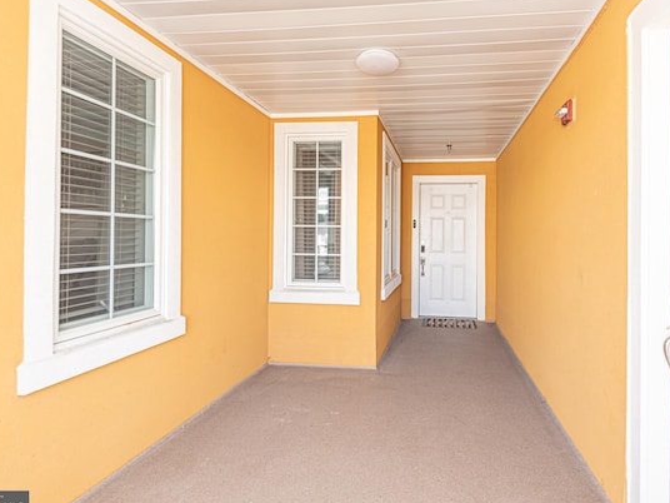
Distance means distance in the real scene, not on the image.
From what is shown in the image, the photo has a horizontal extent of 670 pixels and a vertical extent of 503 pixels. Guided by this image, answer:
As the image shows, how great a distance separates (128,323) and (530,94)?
3.07m

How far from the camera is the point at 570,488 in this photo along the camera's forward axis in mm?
1997

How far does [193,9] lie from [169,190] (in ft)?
3.06

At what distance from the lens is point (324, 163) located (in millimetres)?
3951

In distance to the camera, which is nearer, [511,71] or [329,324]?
[511,71]

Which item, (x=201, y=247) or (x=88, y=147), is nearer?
(x=88, y=147)

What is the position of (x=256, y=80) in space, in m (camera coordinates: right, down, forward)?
(-0.55, -1.21, 3.10)

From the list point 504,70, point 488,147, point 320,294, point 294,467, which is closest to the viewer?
point 294,467

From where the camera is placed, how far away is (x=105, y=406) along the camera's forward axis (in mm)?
2040

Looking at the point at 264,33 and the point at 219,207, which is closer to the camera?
the point at 264,33

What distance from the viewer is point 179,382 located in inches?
102

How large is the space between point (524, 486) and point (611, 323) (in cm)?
87

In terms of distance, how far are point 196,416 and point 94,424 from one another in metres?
0.88

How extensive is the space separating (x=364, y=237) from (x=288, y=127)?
1.21 m

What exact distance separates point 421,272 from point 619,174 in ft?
14.3

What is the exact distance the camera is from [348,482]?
2.08 m

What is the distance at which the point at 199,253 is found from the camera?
2.81 metres

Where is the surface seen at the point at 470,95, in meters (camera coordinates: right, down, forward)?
(1.02, -1.17, 3.26)

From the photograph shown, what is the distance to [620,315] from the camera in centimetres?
175

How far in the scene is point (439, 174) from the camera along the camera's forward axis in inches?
236

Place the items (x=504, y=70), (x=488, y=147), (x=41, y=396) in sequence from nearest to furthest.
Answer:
(x=41, y=396)
(x=504, y=70)
(x=488, y=147)

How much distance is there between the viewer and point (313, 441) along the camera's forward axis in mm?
2505

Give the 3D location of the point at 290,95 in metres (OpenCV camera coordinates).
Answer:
(-0.34, -1.21, 3.41)
